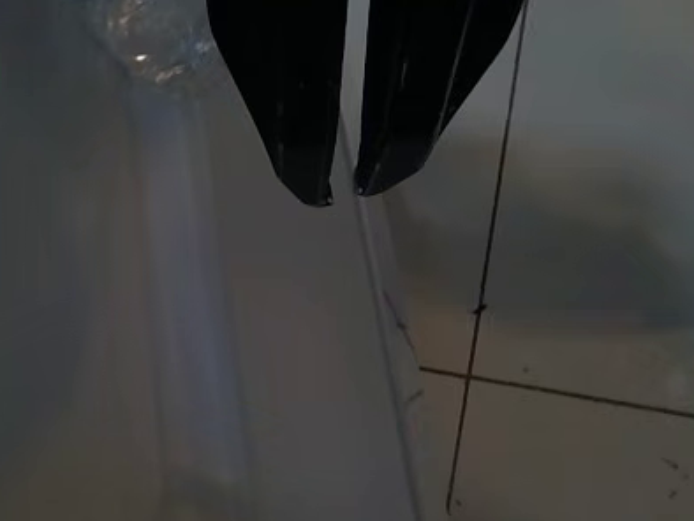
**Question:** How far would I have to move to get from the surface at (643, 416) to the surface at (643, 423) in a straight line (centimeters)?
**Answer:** 0.6 cm

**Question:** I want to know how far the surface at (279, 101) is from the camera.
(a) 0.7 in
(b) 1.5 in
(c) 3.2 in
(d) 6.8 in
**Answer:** c

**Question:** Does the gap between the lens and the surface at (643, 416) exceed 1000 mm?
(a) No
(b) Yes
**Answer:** a

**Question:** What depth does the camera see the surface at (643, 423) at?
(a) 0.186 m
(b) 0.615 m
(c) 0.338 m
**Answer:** b

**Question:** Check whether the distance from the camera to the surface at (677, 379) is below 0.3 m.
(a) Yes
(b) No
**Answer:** b

